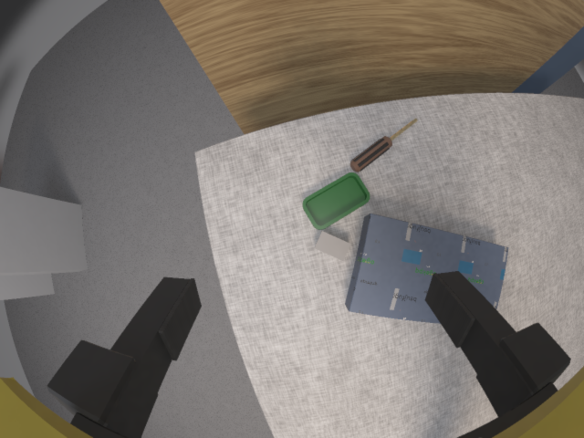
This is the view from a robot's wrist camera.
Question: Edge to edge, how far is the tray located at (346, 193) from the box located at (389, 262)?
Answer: 14mm

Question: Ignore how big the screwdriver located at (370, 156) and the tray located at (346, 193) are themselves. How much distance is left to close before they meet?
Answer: 4mm

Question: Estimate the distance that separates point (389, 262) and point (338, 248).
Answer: 66mm

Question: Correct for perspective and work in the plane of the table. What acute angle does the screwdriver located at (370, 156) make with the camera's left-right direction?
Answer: 37°

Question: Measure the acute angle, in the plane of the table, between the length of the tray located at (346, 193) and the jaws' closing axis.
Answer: 30°

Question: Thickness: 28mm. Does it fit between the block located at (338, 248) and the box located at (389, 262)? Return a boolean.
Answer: false

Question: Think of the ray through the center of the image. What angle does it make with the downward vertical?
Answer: 8°

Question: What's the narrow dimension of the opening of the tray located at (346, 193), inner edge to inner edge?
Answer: 38mm

